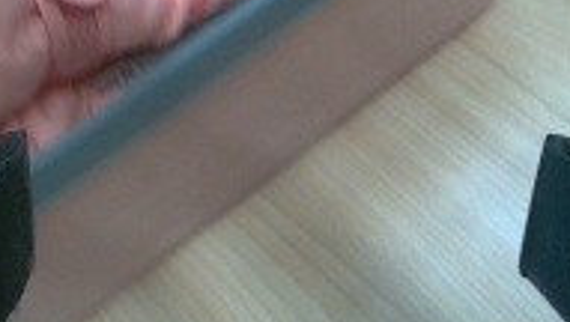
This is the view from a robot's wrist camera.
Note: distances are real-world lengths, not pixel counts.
[INFO] the spot at pixel (389, 165) → the spot at pixel (246, 210) length: 55 mm
[INFO] the spot at pixel (210, 7) depth estimate: 222 mm
[INFO] viewer distance to the spot at pixel (192, 204): 228 mm
